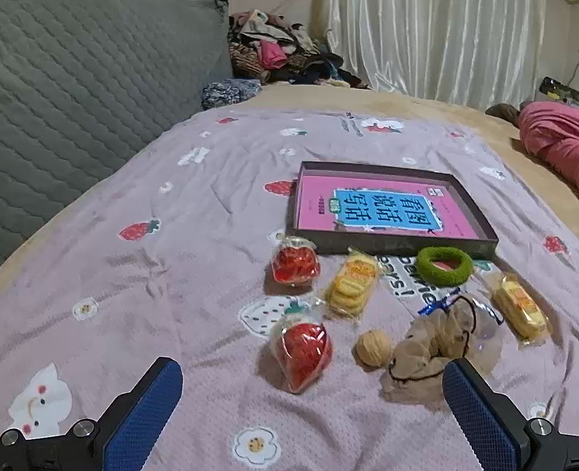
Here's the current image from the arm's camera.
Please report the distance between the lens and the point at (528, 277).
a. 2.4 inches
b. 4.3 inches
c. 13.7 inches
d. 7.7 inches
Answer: c.
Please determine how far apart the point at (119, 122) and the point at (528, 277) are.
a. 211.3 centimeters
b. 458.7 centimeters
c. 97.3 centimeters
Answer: c.
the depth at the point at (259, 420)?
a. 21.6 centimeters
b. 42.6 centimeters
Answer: a.
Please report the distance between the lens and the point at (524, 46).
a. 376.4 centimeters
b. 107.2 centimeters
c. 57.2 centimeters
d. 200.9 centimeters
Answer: d.
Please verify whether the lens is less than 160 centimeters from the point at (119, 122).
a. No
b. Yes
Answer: b.
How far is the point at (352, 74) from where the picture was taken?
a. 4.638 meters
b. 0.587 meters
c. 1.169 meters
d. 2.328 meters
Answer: d.
